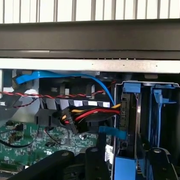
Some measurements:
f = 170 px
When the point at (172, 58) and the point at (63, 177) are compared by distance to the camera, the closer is the point at (63, 177).
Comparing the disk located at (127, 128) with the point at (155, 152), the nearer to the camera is the point at (155, 152).
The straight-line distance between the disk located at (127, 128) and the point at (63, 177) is 89 millimeters.
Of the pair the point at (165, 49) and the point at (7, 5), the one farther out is the point at (7, 5).
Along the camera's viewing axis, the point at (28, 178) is 80 millimeters out.
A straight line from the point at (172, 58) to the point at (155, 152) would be 81 millimeters long.
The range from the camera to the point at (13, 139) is 366 millimeters.
